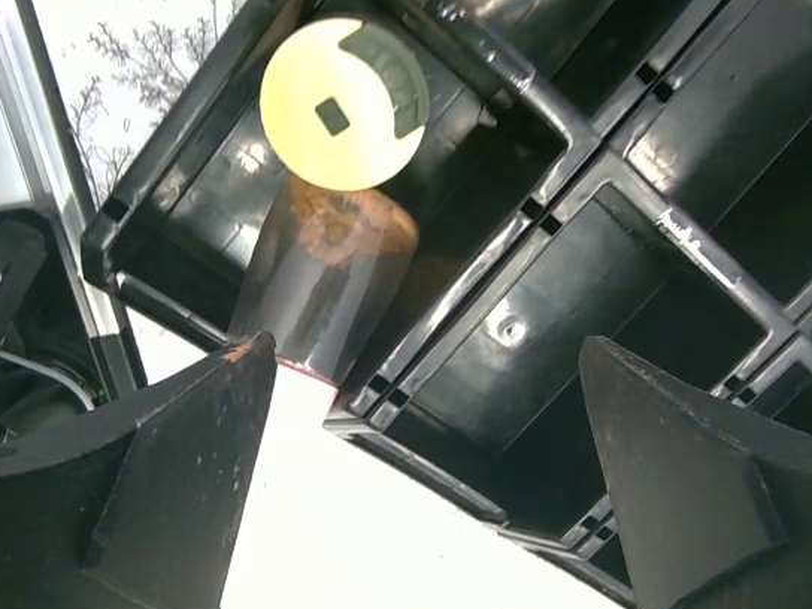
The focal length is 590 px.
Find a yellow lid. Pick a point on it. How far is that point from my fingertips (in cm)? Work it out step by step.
Where the fingertips would meet: at (426, 349), depth ≈ 14.9 cm
Yellow lid: at (345, 100), depth ≈ 16.1 cm
Forward = object depth - fingertip depth = 16.1 - 14.9 = 1.2 cm
Right of the fingertips ≈ -2.2 cm
Down from the fingertips ≈ -6.7 cm
Straight-line distance = sqrt(forward^2 + right^2 + down^2) = sqrt(1.2^2 + (-2.2)^2 + (-6.7)^2) = 7.2 cm
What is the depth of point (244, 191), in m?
0.274
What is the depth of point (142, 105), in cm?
25.6
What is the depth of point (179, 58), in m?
0.252
